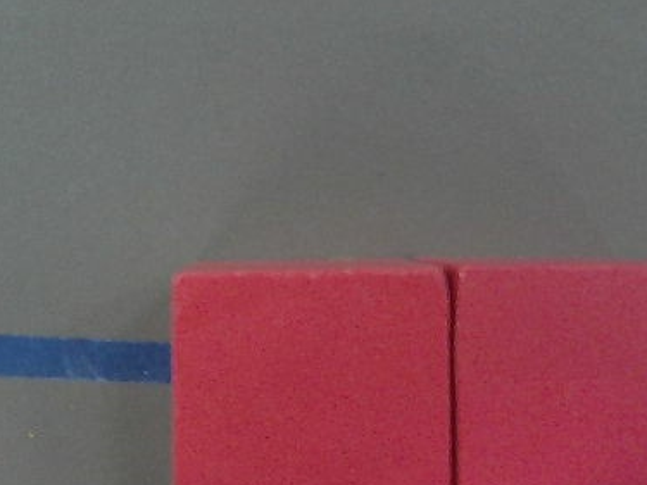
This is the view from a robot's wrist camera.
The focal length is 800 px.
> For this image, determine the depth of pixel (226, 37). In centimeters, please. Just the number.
19.0
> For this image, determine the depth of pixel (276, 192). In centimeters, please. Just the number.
19.1
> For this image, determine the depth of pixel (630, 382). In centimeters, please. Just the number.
14.8
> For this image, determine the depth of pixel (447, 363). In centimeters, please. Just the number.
14.5
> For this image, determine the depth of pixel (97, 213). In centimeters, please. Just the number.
18.7
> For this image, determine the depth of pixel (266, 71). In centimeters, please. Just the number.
19.0
